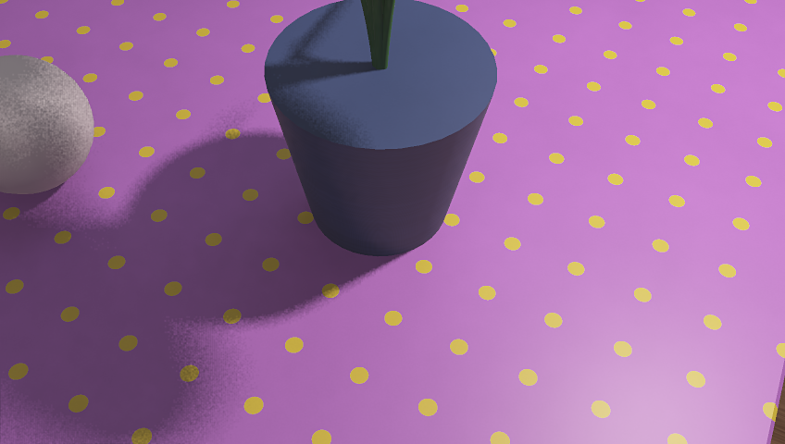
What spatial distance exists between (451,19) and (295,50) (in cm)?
7.1

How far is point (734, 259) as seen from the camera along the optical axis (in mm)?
387

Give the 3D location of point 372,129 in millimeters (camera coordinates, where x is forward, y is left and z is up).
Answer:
(313, 8, 36)

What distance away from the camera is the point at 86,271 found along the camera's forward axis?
0.375 meters

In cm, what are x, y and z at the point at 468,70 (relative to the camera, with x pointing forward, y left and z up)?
(33.7, -3.2, 6.4)

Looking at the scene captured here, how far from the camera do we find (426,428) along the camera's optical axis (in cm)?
32.9

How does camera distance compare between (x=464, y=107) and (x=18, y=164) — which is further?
(x=18, y=164)

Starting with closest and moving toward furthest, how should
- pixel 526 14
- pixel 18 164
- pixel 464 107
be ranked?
1. pixel 464 107
2. pixel 18 164
3. pixel 526 14

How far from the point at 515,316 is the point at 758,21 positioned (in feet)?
0.929

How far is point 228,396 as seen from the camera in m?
0.336

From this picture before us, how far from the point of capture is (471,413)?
33.4 centimetres

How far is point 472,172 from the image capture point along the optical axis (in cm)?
42.0

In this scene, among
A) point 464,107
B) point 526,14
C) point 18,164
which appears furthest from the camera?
point 526,14

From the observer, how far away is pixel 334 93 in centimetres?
32.6

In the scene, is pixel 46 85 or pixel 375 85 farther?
pixel 46 85

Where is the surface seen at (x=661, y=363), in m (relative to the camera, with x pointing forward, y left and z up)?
(0.351, -0.118, -0.062)

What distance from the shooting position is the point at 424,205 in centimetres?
35.3

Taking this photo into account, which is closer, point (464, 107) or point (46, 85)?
point (464, 107)

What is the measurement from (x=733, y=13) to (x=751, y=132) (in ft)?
0.362

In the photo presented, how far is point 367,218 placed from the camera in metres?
0.353

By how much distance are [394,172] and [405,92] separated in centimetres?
3.4

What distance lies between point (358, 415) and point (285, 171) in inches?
5.63

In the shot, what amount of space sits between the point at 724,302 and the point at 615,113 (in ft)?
0.426
